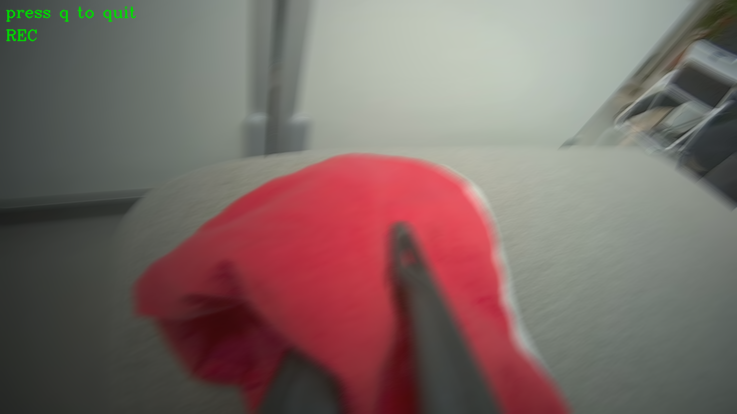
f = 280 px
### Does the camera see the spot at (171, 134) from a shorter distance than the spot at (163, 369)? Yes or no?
no

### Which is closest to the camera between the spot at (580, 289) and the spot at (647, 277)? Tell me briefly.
Looks like the spot at (580, 289).

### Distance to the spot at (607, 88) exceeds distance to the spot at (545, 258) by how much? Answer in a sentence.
The spot at (607, 88) sits 0.579 meters further back.

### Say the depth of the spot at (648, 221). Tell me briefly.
Close to 0.326 meters.

